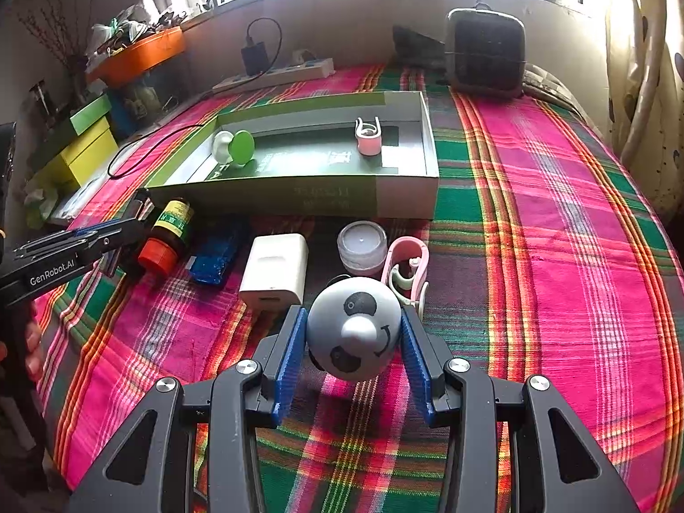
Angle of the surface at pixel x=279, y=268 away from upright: 88 degrees
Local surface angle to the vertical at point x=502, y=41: 6 degrees
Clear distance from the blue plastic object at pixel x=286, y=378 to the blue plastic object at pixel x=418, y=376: 0.04 m
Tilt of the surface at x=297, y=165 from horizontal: 1 degree
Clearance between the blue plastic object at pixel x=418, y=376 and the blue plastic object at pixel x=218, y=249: 0.11 m
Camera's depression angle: 51 degrees
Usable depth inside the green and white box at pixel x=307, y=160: 0.03 m
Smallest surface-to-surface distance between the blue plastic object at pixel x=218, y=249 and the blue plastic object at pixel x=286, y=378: 0.07 m
